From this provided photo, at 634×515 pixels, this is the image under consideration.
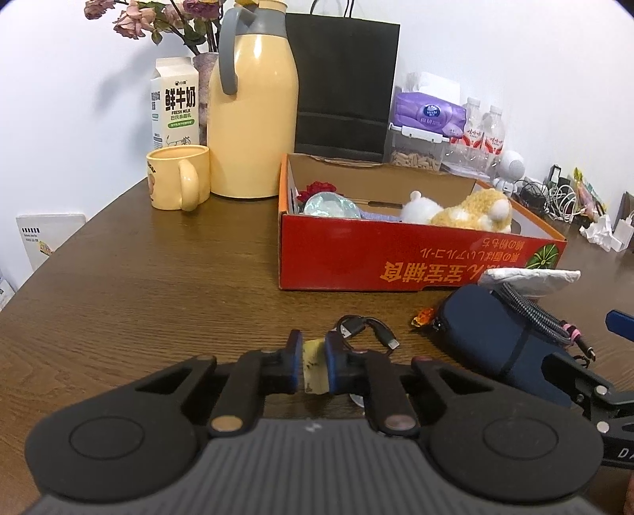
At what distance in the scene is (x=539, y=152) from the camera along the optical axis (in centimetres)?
60.6

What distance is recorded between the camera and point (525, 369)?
0.529 ft

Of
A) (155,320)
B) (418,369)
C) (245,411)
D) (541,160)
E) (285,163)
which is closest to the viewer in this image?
(245,411)

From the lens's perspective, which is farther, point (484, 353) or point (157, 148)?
point (157, 148)

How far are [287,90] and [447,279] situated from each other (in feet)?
1.07

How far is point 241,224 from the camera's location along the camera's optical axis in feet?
1.18

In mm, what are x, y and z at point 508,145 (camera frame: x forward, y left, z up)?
(605, -506, 311)

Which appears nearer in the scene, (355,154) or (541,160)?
(355,154)

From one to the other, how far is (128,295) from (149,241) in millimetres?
99

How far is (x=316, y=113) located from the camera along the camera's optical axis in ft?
1.62

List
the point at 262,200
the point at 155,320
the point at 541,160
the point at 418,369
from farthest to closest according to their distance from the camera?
the point at 541,160, the point at 262,200, the point at 155,320, the point at 418,369

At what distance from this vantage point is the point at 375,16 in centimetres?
45.9

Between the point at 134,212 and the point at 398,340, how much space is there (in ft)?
1.26

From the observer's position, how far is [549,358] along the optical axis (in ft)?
0.54

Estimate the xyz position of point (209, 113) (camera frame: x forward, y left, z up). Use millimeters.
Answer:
(373, 154, 221)

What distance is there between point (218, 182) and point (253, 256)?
0.597 feet

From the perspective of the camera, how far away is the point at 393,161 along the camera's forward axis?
1.731ft

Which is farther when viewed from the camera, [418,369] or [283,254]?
[283,254]

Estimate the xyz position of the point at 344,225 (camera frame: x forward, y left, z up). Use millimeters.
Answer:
(219, -22, 29)

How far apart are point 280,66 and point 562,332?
1.474 ft

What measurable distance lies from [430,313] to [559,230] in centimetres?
58.5

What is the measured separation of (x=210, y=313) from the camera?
0.736 ft

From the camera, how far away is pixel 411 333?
22.3 centimetres
